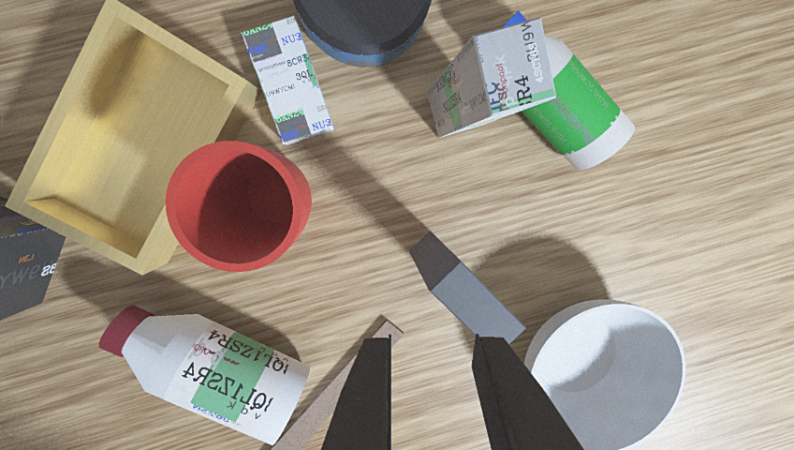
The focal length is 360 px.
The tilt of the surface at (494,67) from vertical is 90°.
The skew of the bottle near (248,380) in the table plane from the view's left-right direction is 30°.
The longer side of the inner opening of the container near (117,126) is 0.12 metres.
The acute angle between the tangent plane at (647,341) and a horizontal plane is 56°.
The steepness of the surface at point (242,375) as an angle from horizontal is 42°.
